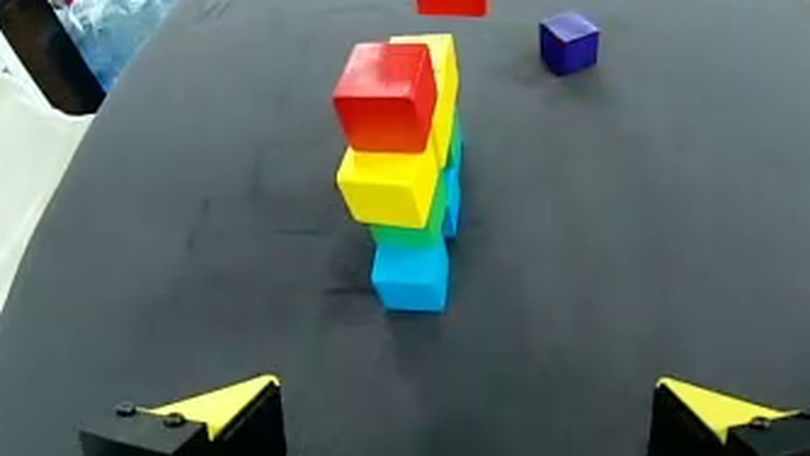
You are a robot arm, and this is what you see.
As seen in the frame, should the blue cube at (406, 272) be carried up or down to reach the yellow cube at (389, 187)?
Up.
From where the camera sits, is the purple cube at (568, 37) farther or closer than the red cube at (384, 93)?
Farther.
which way should the purple cube at (568, 37) move sideways to be horizontally centered in the image? one word please.
Left.
